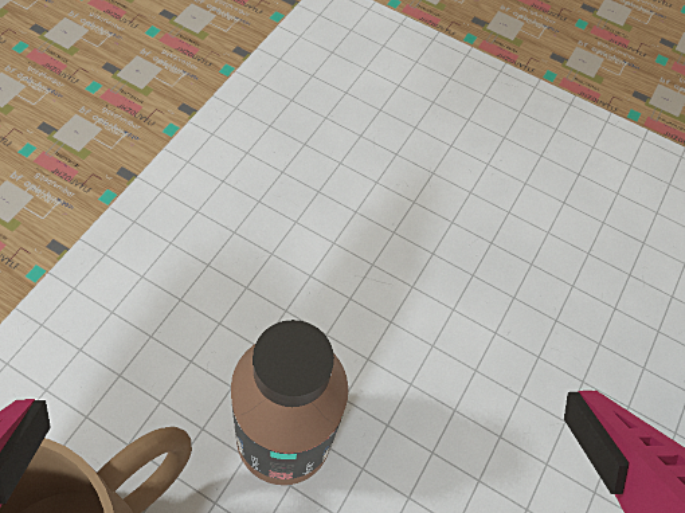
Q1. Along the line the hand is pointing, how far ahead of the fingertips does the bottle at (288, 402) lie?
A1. 9.2 centimetres.

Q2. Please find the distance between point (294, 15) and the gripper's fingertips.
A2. 41.1 centimetres.

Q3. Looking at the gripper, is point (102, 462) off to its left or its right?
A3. Left.

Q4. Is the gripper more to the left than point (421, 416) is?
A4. Yes.

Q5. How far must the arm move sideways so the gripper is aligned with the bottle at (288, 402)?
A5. Left by 0.6 centimetres.

